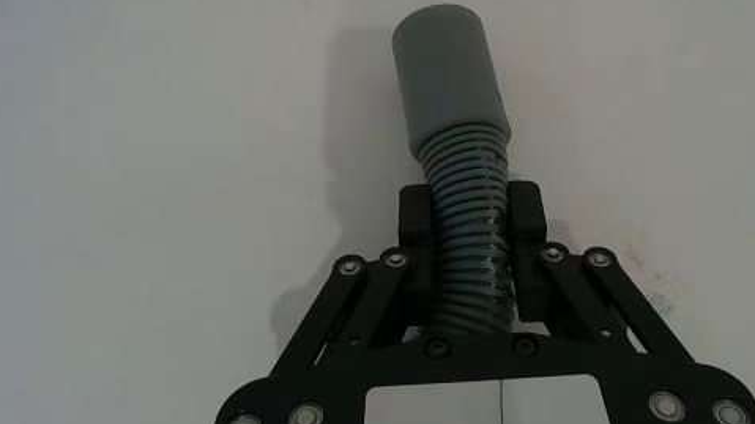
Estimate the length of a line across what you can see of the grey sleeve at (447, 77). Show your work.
True size ≈ 2.8 cm
Edge pixels: (398, 87), (493, 68)
Size in pixels = √((493 - 398)² + (87 - 68)²) = 97 px
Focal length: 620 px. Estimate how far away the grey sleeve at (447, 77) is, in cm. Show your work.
Depth = focal length · true size / size in pixels = 620 · 2.8 / 97 = 17.9 cm
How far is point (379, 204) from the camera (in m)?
0.179
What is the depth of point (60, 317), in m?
0.167
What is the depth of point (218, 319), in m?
0.167
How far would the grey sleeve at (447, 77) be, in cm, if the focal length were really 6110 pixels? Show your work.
Depth = focal length · true size / size in pixels = 6110 · 2.8 / 97 = 176.4 cm
